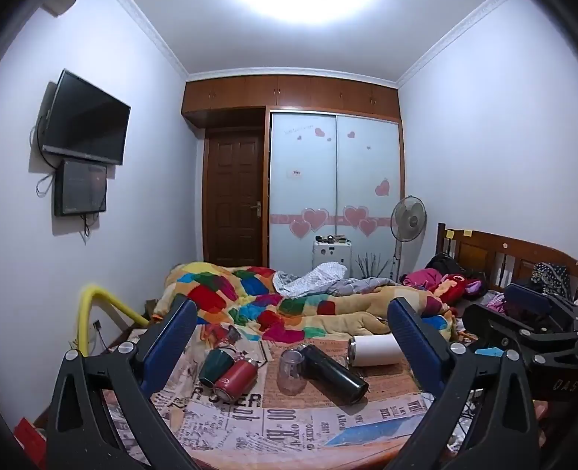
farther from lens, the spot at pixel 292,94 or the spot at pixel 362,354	The spot at pixel 292,94
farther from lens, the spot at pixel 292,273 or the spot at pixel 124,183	The spot at pixel 292,273
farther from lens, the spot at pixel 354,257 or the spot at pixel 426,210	The spot at pixel 354,257
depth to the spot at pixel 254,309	1.01 metres
